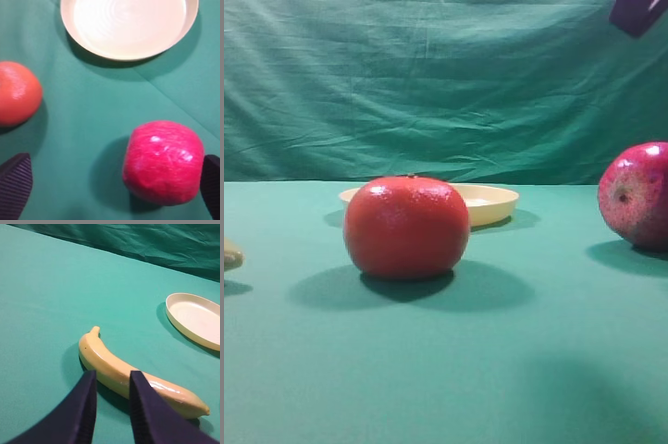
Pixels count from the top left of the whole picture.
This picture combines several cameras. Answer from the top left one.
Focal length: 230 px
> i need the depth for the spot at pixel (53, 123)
282 mm
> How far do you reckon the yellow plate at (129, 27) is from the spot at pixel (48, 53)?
115 mm
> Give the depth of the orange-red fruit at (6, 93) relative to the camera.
243 mm
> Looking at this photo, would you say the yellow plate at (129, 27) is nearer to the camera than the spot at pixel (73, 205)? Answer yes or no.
No
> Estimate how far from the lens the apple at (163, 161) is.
187 mm
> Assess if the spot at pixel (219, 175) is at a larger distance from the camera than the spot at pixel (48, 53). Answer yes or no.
No
